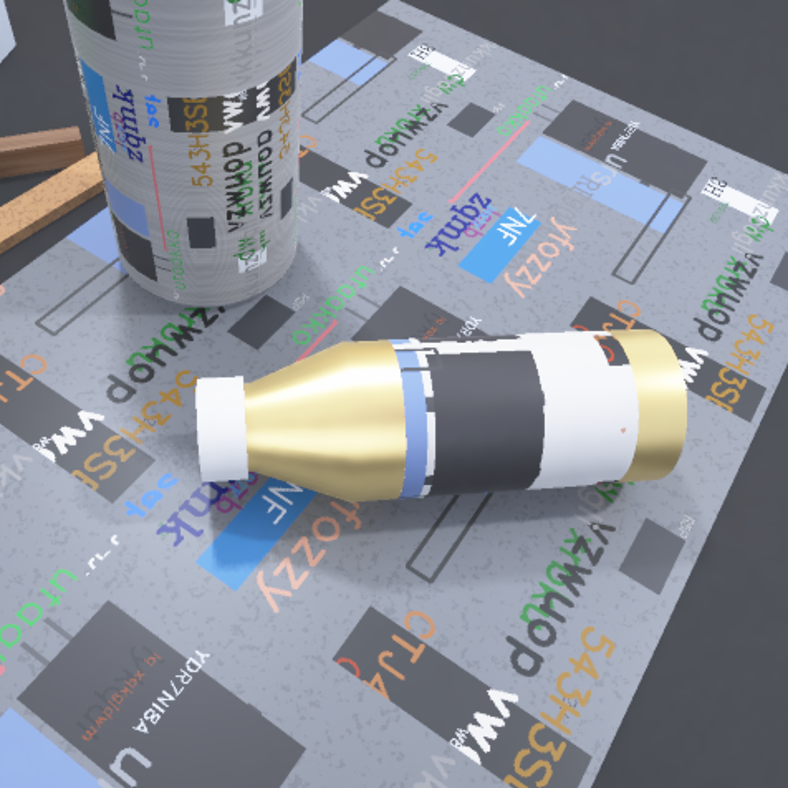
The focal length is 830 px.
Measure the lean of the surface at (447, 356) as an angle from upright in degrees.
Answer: 77 deg
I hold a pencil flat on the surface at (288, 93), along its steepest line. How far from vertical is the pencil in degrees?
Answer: 1 deg
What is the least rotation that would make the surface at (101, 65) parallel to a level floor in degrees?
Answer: 90 deg
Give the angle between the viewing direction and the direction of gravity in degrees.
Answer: 36 deg
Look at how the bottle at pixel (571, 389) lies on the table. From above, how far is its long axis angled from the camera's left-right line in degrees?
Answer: 8 deg
